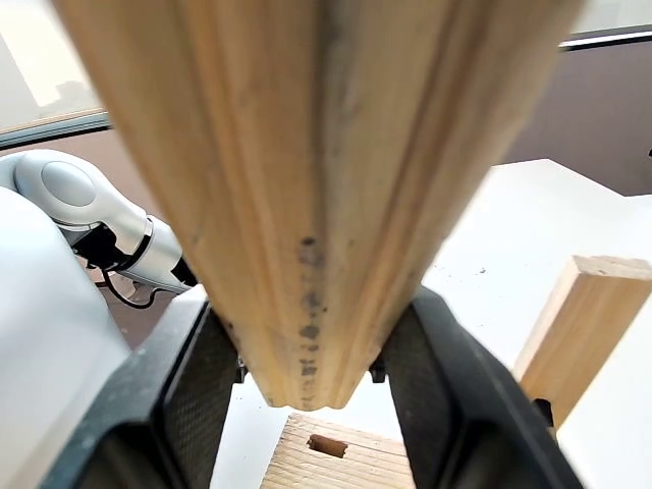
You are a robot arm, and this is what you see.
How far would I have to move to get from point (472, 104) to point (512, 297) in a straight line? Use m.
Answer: Roughly 0.491 m in a straight line.
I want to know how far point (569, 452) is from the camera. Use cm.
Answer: Maybe 28.6 cm.
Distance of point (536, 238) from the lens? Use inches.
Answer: Roughly 21.8 in.
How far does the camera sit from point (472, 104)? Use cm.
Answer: Estimated at 4.1 cm.
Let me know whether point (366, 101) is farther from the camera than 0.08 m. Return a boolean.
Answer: false
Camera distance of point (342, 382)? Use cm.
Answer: 9.6 cm, roughly.
